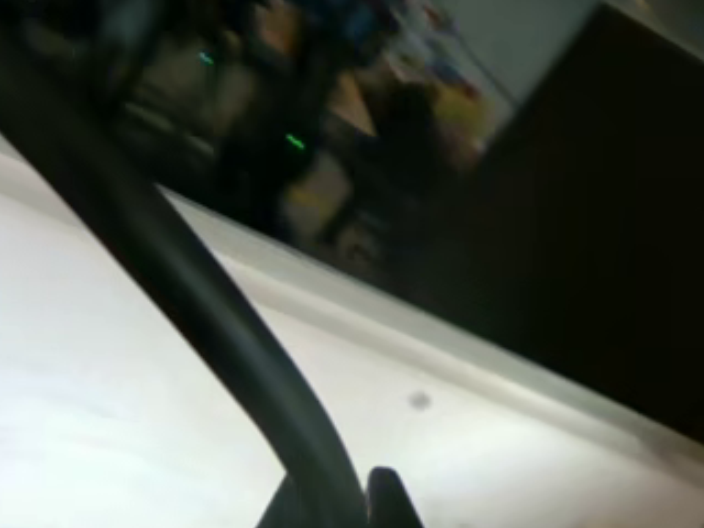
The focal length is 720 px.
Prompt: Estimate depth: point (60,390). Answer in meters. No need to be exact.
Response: 0.59 meters.

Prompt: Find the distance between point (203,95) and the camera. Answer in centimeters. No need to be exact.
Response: 57 centimeters.

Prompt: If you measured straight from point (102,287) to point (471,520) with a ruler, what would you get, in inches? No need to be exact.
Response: 20 inches.

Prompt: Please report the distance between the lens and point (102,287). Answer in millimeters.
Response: 541 millimeters.

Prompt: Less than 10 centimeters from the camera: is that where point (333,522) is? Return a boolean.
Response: True

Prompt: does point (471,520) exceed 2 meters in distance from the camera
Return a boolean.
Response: False

